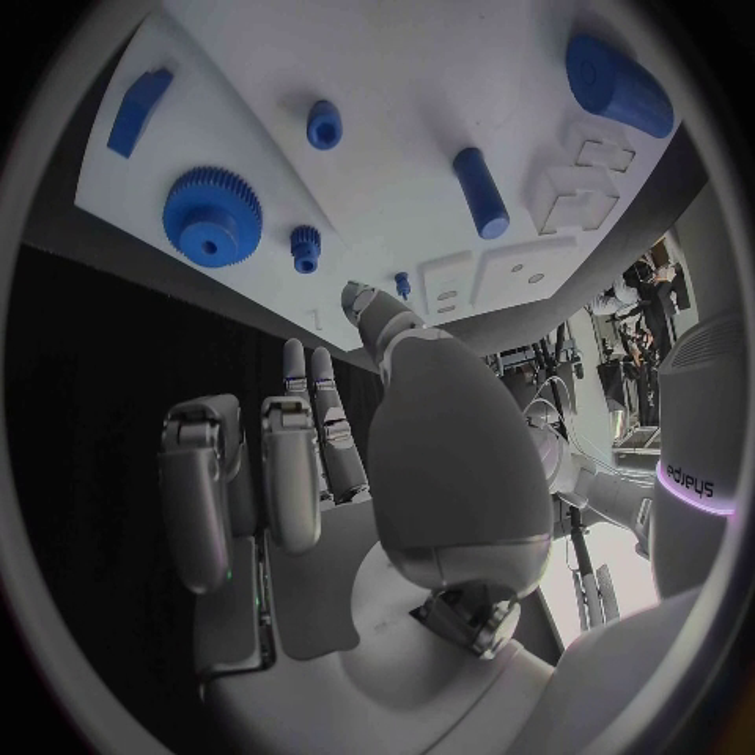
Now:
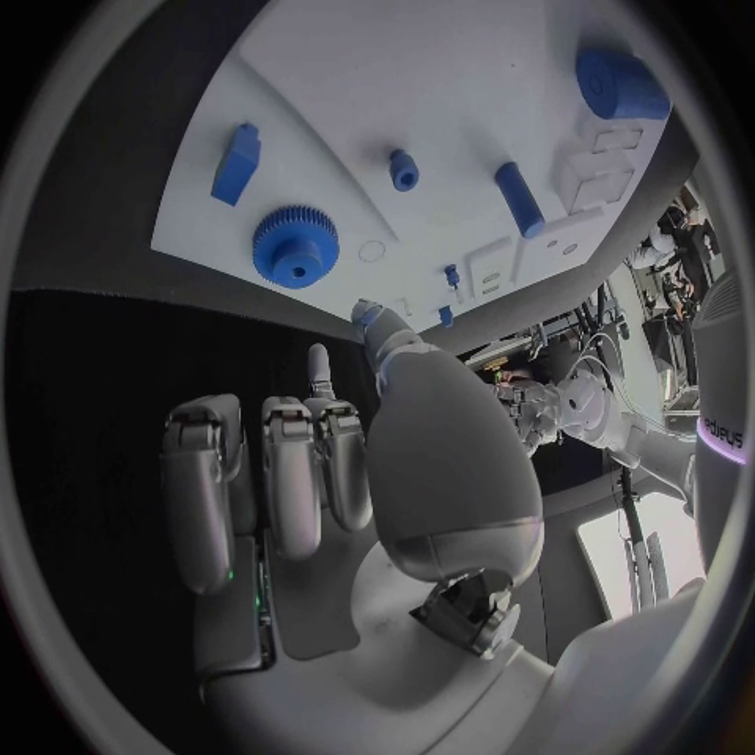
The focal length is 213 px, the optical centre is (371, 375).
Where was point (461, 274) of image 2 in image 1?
[413, 285]
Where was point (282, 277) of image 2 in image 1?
[191, 251]
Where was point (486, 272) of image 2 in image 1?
[442, 288]
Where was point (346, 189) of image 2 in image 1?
[269, 153]
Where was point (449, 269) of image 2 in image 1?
[399, 277]
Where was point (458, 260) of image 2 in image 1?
[410, 268]
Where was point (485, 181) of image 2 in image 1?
[441, 168]
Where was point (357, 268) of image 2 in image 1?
[288, 256]
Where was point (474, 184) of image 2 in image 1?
[427, 169]
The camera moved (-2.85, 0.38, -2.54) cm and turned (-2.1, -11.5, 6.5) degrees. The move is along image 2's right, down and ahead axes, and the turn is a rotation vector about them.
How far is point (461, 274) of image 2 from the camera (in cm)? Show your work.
Same point in image 1: (413, 285)
Lens distortion: too large to triangulate
Depth ≈ 22.6 cm
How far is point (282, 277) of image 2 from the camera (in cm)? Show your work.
Same point in image 1: (191, 251)
Lens distortion: too large to triangulate
Depth ≈ 13.0 cm
